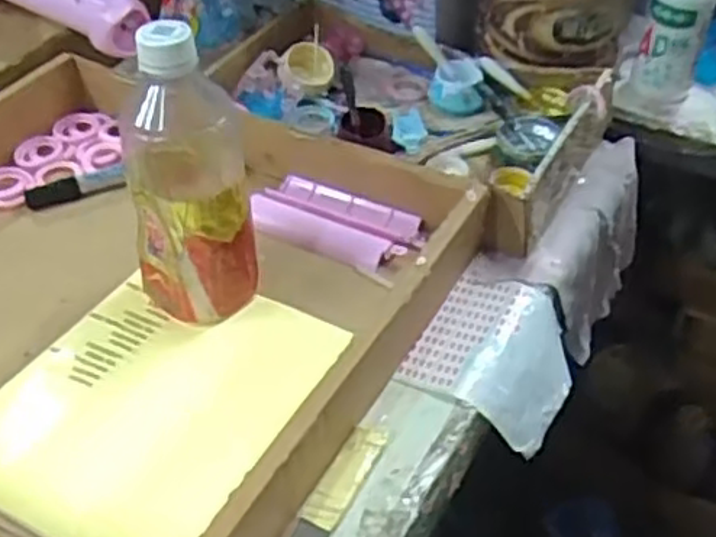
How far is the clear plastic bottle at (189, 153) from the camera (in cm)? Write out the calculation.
Opposite edges: (166, 18), (206, 325)
Real span ≈ 18.4 cm
Apparent span = √((206 − 166)² + (325 − 18)²) = 310 px
Focal length ≈ 880 px
Distance = focal length × real span / apparent span = 880 × 18.4 / 310 = 52.2 cm
